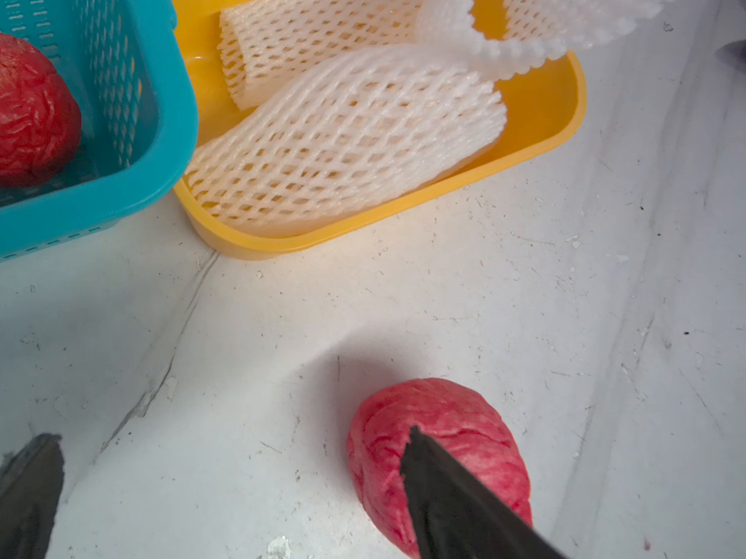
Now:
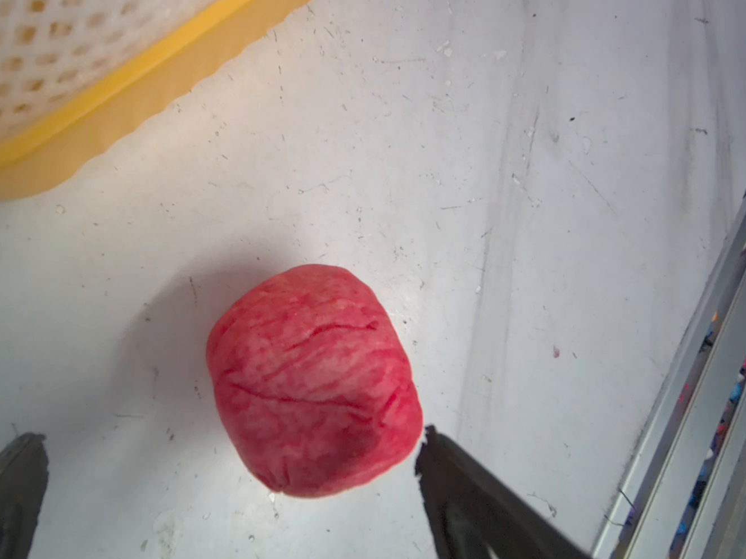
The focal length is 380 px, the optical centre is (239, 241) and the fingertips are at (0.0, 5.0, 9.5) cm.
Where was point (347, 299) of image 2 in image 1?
[486, 416]
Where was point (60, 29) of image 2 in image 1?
[333, 173]
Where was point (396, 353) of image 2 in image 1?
[523, 471]
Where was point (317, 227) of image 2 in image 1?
[443, 351]
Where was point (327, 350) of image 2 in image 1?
[472, 448]
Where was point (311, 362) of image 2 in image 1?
[458, 452]
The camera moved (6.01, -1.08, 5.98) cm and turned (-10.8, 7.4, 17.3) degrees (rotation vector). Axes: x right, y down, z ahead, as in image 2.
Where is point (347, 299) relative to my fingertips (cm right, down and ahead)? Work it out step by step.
In image 1: (486, 416)
Lens distortion: small
Without the rotation = (486, 416) rotated by (10.8, -7.4, -17.3) degrees = (438, 264)
Disparity in x = 438 - 347 = 91 px
Pixels from centre = 438 - 239 = 199 px
Depth = (focal length * move right - pixels from centre * move ahead) / disparity = (380 * 6.01 - 199 * 5.98) / 91 = (2283.8 - 1190.02) / 91 = 1093.78 / 91 = 12.0 cm
Right of the camera = (x - centre x) * depth / focal length = (347 - 239) * 12.0 / 380 = 3.4 cm
Down from the camera = (y - centre y) * depth / focal length = (299 - 241) * 12.0 / 380 = 1.8 cm
From the fingertips = (right, down, depth) - fingertips = (3.4, 1.8, 12.0) - (0.0, 5.0, 9.5) = (3.4, -3.2, 2.5) cm
Would the fingertips close on that exact spot? no
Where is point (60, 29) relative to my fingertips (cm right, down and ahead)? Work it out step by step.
In image 1: (333, 173)
Lens distortion: small
Without the rotation = (333, 173) rotated by (10.8, -7.4, -17.3) degrees = (251, 80)
Disparity in x = 251 - 60 = 191 px
Pixels from centre = 251 - 239 = 12 px
Depth = (focal length * move right - pixels from centre * move ahead) / disparity = (380 * 6.01 - 12 * 5.98) / 191 = (2283.8 - 71.76) / 191 = 2212.04 / 191 = 11.6 cm
Right of the camera ≈ -5.5 cm
Down from the camera ≈ -6.1 cm
From the fingertips = (right, down, depth) - fingertips = (-5.5, -6.1, 11.6) - (0.0, 5.0, 9.5) = (-5.5, -11.1, 2.1) cm
Would the fingertips close on that exact spot? no
